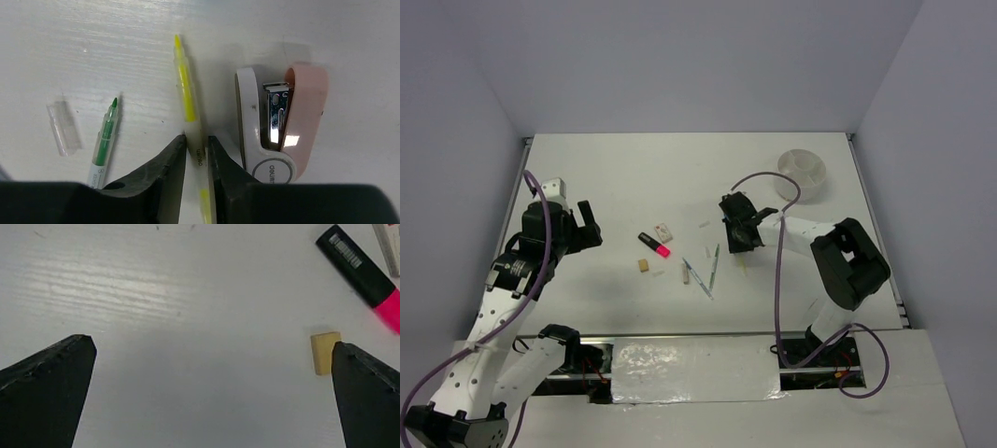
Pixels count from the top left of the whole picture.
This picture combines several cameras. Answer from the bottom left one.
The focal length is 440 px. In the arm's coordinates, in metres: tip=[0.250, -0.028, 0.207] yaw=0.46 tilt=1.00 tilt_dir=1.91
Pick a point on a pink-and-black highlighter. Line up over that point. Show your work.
Pink-and-black highlighter: at (368, 278)
Going straight down, the gripper lands at: (174, 345)
Error right in the image ≈ 0.155 m
Error up in the image ≈ 0.055 m
Image right, in the arm's axes = (cos(yaw), sin(yaw)) = (cos(0.46), sin(0.46)) = (0.896, 0.444)
Image up, in the arm's axes = (-sin(yaw), cos(yaw)) = (-0.444, 0.896)
Move = error right × image right + error up × image up = 0.155 × (0.896, 0.444) + 0.055 × (-0.444, 0.896) = (0.114, 0.118) m
Target = tip + move = (0.250, -0.028) + (0.114, 0.118) = (0.364, 0.090) m
Distance to move = √(0.114² + 0.118²) = 0.164 m
Lined up before the move (within 0.02 m)? 0.164 ≥ 0.02, so no
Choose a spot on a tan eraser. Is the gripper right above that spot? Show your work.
Tan eraser: at (324, 351)
Going straight down, the gripper lands at: (174, 345)
Error right in the image ≈ 0.117 m
Error up in the image ≈ -0.004 m
Image right, in the arm's axes = (cos(yaw), sin(yaw)) = (cos(0.46), sin(0.46)) = (0.896, 0.444)
Image up, in the arm's axes = (-sin(yaw), cos(yaw)) = (-0.444, 0.896)
Move = error right × image right + error up × image up = 0.117 × (0.896, 0.444) + (-0.004) × (-0.444, 0.896) = (0.107, 0.048) m
Target = tip + move = (0.250, -0.028) + (0.107, 0.048) = (0.357, 0.020) m
Distance to move = √(0.107² + 0.048²) = 0.117 m
Lined up (within 0.02 m)? 0.117 ≥ 0.02, so no
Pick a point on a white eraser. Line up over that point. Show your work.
White eraser: at (399, 240)
Going straight down, the gripper lands at: (174, 345)
Error right in the image ≈ 0.182 m
Error up in the image ≈ 0.087 m
Image right, in the arm's axes = (cos(yaw), sin(yaw)) = (cos(0.46), sin(0.46)) = (0.896, 0.444)
Image up, in the arm's axes = (-sin(yaw), cos(yaw)) = (-0.444, 0.896)
Move = error right × image right + error up × image up = 0.182 × (0.896, 0.444) + 0.087 × (-0.444, 0.896) = (0.124, 0.159) m
Target = tip + move = (0.250, -0.028) + (0.124, 0.159) = (0.374, 0.131) m
Distance to move = √(0.124² + 0.159²) = 0.202 m
Lined up before the move (within 0.02 m)? 0.202 ≥ 0.02, so no
